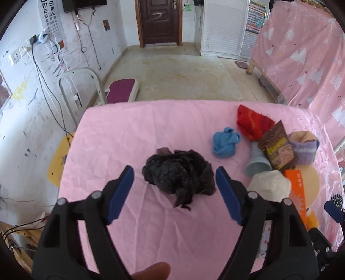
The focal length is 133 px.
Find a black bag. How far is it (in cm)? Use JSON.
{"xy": [180, 173], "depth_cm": 10.9}
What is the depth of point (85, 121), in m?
0.185
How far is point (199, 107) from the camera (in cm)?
19.5
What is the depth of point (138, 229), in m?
0.106
